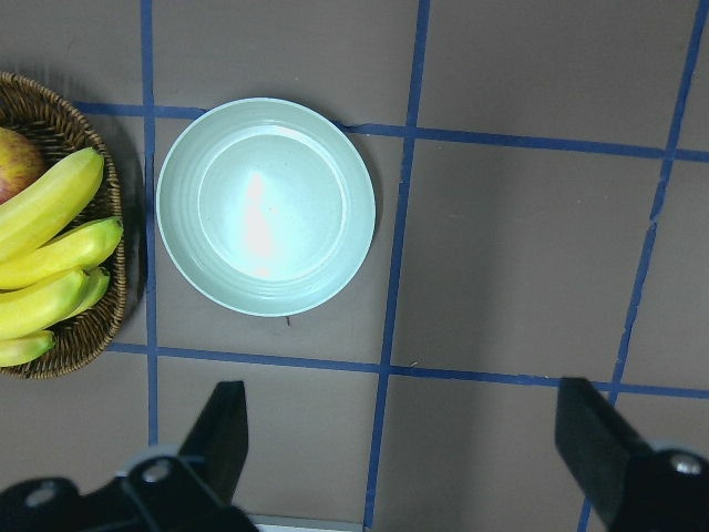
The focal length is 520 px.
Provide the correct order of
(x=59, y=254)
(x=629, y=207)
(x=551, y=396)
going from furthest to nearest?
(x=551, y=396), (x=629, y=207), (x=59, y=254)

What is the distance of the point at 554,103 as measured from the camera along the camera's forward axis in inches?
18.19

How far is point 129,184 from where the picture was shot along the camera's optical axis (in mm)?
483

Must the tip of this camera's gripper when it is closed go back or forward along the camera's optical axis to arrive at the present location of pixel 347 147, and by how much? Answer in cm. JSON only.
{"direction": "forward", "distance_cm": 29.3}

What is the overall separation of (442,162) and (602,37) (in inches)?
6.76

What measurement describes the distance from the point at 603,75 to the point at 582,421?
1.372ft

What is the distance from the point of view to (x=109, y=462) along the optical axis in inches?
22.11

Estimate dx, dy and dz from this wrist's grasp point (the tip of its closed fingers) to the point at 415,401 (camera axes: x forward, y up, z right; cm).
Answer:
(38.0, -10.4, 4.3)

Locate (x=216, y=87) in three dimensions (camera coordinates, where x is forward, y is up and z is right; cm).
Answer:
(46.1, 15.8, -13.0)

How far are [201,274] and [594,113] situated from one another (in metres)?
0.387

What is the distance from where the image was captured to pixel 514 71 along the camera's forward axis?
1.494 ft

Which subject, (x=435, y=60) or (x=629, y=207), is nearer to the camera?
(x=435, y=60)

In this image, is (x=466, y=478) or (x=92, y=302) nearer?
(x=92, y=302)

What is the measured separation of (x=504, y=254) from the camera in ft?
1.632

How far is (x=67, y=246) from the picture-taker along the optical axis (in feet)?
1.418

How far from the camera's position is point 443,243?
49.5 cm

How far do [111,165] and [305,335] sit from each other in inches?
9.23

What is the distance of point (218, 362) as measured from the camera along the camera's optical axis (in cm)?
52.9

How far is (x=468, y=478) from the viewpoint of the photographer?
563 mm

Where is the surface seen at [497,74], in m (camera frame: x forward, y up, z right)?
(0.456, 0.167, 0.119)

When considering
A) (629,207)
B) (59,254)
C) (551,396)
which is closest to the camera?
(59,254)

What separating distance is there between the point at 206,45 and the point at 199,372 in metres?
0.314

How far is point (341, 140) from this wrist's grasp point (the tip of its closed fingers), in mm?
326

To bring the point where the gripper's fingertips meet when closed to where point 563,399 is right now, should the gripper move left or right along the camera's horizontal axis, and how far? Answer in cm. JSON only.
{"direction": "right", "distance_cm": 4.2}

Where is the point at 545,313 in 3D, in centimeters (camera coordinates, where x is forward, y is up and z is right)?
(51.3, -4.8, 18.0)

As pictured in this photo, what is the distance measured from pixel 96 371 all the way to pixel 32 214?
0.194 meters

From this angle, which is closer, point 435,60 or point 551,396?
point 435,60
